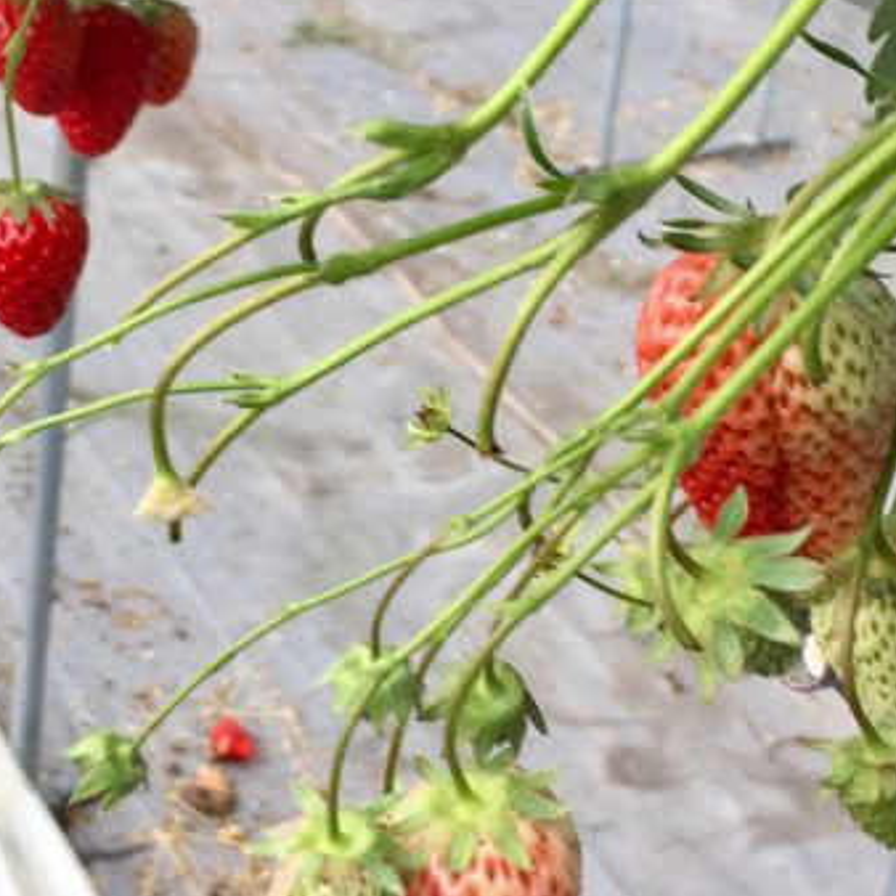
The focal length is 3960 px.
[request] I'm wondering how far the vertical metal stake at (54, 383) is from the red ripe strawberry at (785, 406). (in feet) Answer in a sentence.
[reply] A string stretched from the red ripe strawberry at (785, 406) to the vertical metal stake at (54, 383) would measure 5.0 ft.
[request] Of the red ripe strawberry at (785, 406) and the vertical metal stake at (54, 383), which sits deeper in the scene? Answer in a sentence.
[reply] Of the pair the red ripe strawberry at (785, 406) and the vertical metal stake at (54, 383), the one farther out is the vertical metal stake.
